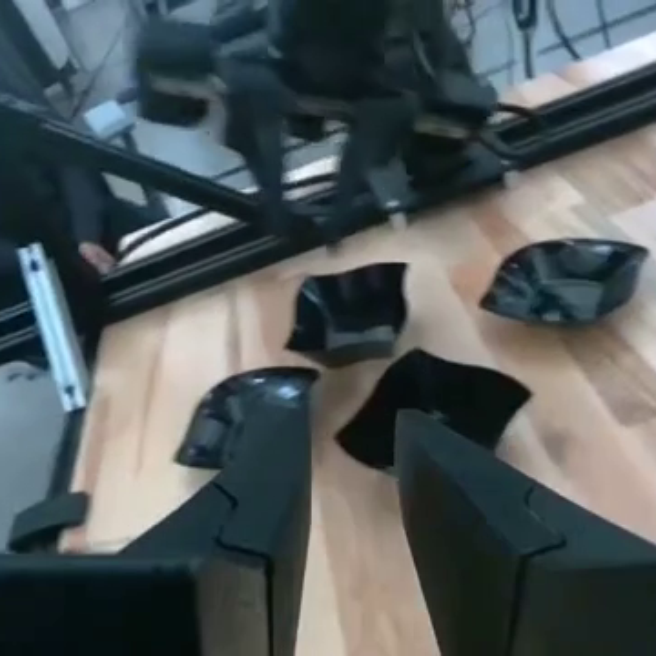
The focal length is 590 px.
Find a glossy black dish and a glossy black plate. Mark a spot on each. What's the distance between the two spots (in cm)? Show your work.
Glossy black dish: pixel (565, 279), depth ~ 38.2 cm
Glossy black plate: pixel (263, 389), depth ~ 41.7 cm
Gap in the image plane ~ 21.2 cm
Depth gap = 41.7 - 38.2 = 3.5 cm
Total distance = sqrt(gap in the image plane**2 + depth gap**2) = sqrt(21.2**2 + 3.5**2) = 21.5 cm
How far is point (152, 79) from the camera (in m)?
0.292
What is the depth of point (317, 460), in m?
0.388
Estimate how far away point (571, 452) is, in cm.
32.5
